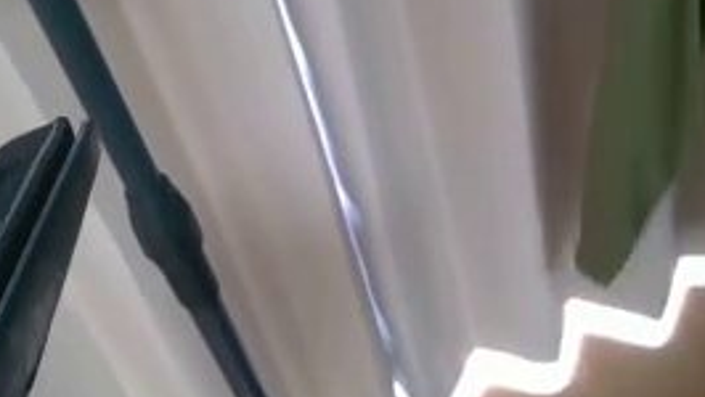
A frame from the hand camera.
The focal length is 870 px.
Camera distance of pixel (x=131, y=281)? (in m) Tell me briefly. It's 0.827 metres away.
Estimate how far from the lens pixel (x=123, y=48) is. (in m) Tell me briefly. Somewhere near 0.721 metres.
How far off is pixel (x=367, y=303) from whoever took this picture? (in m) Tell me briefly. It's roughly 1.010 metres from the lens.
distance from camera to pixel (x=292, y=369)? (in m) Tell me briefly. About 1.113 metres from the camera.
